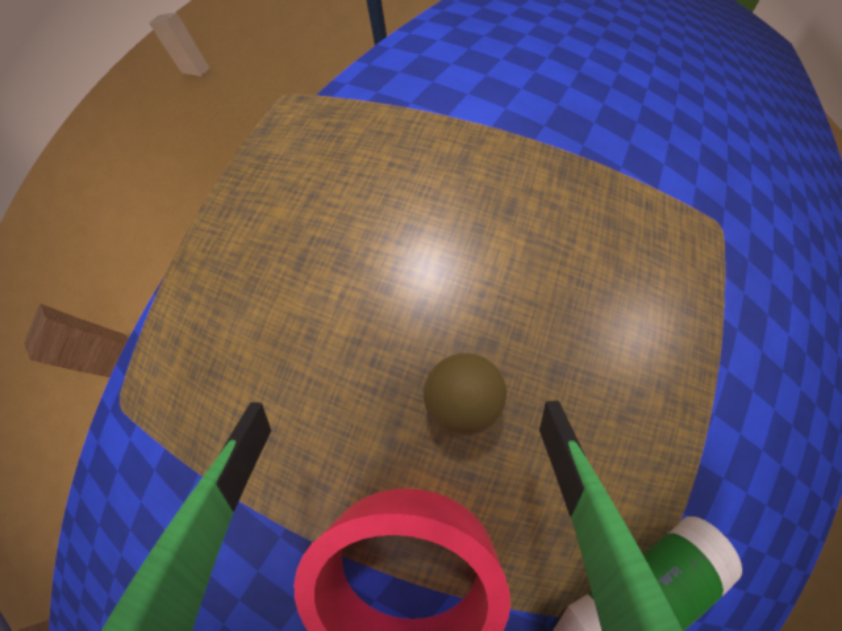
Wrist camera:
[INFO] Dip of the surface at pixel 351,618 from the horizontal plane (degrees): 90
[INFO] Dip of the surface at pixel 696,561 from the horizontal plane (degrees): 47
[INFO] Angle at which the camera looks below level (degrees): 75
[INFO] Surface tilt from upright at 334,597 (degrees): 0
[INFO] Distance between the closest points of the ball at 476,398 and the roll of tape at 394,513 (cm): 3.5
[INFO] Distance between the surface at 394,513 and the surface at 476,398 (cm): 5.9
